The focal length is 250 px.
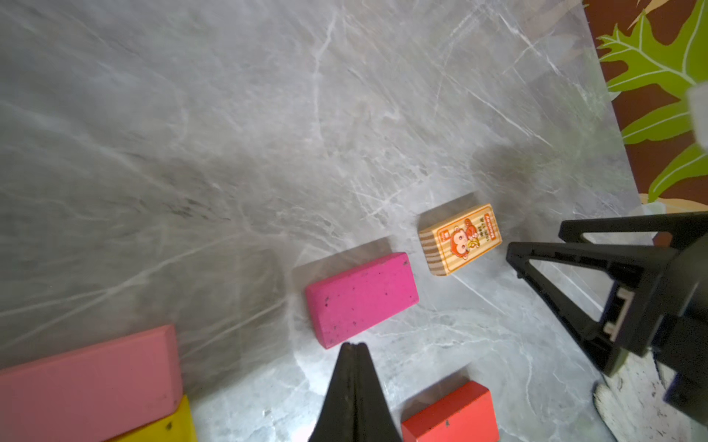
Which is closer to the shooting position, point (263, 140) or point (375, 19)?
point (263, 140)

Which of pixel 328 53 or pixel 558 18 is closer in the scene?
pixel 328 53

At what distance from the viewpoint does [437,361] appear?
0.162 metres

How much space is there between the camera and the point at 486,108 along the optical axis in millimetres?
220

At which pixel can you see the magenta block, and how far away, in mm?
[362, 298], 130 mm

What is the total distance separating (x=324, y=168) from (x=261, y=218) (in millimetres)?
45

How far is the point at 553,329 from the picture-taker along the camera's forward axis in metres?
0.216

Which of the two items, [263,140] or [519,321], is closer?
[263,140]

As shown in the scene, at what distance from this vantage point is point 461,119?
204mm

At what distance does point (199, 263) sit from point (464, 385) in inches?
6.99

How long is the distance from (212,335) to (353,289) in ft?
0.224

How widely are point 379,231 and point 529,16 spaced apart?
0.305 metres

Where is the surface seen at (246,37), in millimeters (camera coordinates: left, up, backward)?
(59, 95, -139)

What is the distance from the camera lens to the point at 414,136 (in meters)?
0.180

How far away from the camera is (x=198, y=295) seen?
0.372 feet

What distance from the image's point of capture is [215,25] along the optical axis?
0.435 ft

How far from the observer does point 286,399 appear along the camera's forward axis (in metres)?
0.122

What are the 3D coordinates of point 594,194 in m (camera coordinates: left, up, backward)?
(-0.274, 0.025, -0.280)
